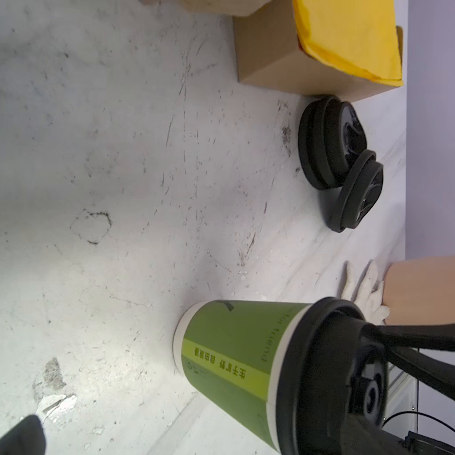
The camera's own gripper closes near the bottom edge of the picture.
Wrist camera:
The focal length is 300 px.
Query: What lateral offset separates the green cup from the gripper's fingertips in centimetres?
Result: That's 2.1 cm right.
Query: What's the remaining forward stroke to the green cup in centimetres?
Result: About 7.9 cm.
